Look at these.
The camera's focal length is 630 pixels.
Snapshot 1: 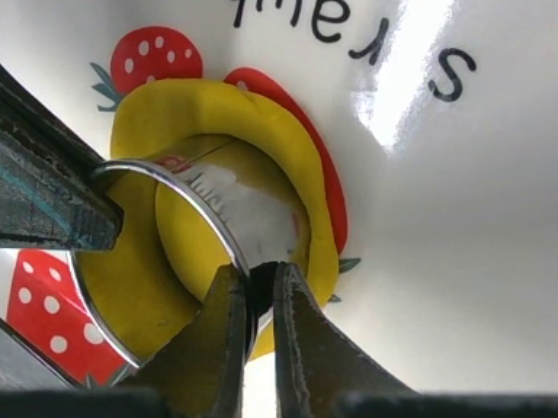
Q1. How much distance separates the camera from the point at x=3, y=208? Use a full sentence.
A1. The point at x=3, y=208 lies at roughly 14.4 cm from the camera.

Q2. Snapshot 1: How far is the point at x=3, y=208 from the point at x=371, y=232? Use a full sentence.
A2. Going straight from the point at x=3, y=208 to the point at x=371, y=232 covers 8.6 cm.

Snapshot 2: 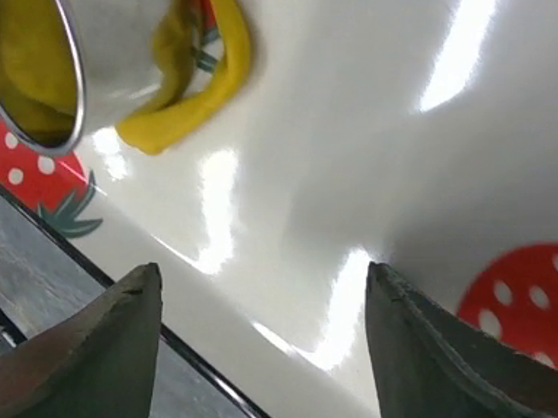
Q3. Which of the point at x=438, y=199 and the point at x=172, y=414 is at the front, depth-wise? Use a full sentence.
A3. Weighing the point at x=438, y=199 against the point at x=172, y=414 for camera distance, the nearer is the point at x=438, y=199.

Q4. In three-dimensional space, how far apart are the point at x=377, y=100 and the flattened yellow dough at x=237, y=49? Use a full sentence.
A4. The segment joining the point at x=377, y=100 and the flattened yellow dough at x=237, y=49 has a length of 3.7 cm.

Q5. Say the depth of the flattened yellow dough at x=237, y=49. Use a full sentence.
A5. The distance between the lens and the flattened yellow dough at x=237, y=49 is 14.8 cm.

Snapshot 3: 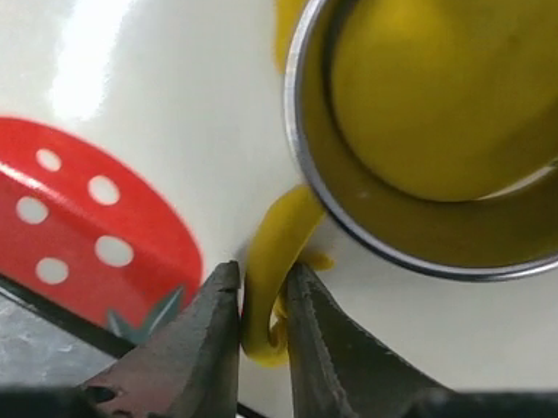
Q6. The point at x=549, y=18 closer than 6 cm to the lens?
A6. No

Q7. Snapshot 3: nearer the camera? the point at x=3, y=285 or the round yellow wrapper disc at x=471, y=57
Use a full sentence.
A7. Checking the point at x=3, y=285 against the round yellow wrapper disc at x=471, y=57, the one with less depth is the round yellow wrapper disc at x=471, y=57.

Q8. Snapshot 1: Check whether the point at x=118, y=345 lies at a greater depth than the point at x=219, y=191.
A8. Yes

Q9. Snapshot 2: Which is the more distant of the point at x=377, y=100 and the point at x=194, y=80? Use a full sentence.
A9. Of the point at x=377, y=100 and the point at x=194, y=80, the camera is farther from the point at x=194, y=80.

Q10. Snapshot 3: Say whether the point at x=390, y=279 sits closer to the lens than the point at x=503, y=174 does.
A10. No

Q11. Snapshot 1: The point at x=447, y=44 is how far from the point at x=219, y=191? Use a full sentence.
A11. distance from the point at x=219, y=191 to the point at x=447, y=44 is roughly 5.8 cm

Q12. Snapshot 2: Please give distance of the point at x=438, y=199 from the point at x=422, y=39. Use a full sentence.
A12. The vector from the point at x=438, y=199 to the point at x=422, y=39 has a length of 3.4 cm.

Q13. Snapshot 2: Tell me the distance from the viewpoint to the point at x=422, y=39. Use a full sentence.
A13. The camera is separated from the point at x=422, y=39 by 12.2 cm.

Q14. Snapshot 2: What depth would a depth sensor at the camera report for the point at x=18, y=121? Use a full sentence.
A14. The distance from the camera to the point at x=18, y=121 comes out to 16.6 cm.

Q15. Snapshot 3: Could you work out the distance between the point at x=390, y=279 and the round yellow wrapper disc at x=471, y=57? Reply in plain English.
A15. Straight-line distance, the point at x=390, y=279 to the round yellow wrapper disc at x=471, y=57: 5.5 cm.

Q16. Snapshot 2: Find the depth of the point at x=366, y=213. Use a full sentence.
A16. Measured from the camera, the point at x=366, y=213 is 14.9 cm away.

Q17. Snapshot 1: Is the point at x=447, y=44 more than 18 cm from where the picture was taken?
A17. No

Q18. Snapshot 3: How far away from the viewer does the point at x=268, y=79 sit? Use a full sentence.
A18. From the lens, the point at x=268, y=79 is about 13.5 cm away.

